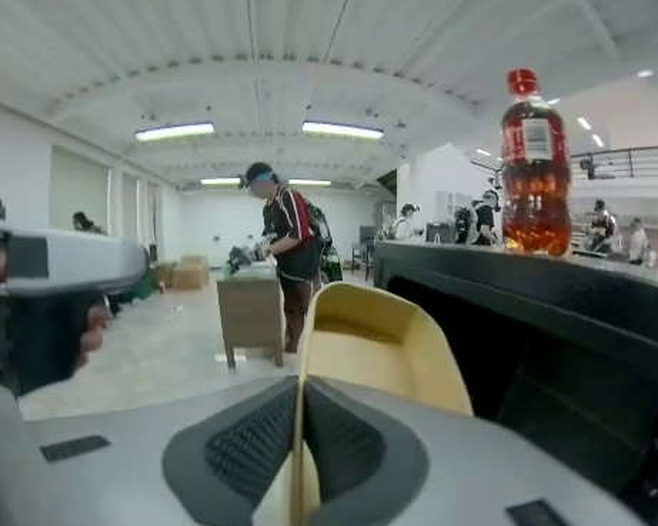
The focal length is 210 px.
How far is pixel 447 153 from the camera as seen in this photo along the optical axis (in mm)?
4011

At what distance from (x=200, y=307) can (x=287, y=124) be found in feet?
10.777

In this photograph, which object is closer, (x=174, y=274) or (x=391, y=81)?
(x=391, y=81)

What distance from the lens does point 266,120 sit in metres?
2.924

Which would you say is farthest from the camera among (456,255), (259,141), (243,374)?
(259,141)

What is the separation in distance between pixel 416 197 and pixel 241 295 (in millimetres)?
3678

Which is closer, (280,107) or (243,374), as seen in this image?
(243,374)

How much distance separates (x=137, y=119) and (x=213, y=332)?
328.3cm

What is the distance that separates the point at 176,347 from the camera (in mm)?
1787

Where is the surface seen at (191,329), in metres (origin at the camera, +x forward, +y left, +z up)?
(2.205, 1.633, -0.813)

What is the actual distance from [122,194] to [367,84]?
15.722ft

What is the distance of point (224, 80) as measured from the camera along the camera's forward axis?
1.700m

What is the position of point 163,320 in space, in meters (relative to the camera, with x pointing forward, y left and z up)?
(2.379, 2.249, -0.785)

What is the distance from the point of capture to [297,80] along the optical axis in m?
1.904

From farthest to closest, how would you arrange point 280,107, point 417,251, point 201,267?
point 201,267 > point 280,107 > point 417,251

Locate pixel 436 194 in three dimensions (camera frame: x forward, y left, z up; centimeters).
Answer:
(407.2, -215.1, 135.9)

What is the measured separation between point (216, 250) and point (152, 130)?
359.4cm

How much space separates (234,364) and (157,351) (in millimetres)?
934

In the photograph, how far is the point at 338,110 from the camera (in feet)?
9.062

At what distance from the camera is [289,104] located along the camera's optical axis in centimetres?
257.3

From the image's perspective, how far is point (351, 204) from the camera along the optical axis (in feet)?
18.298

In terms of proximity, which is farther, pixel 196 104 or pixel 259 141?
pixel 259 141

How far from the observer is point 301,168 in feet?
16.793
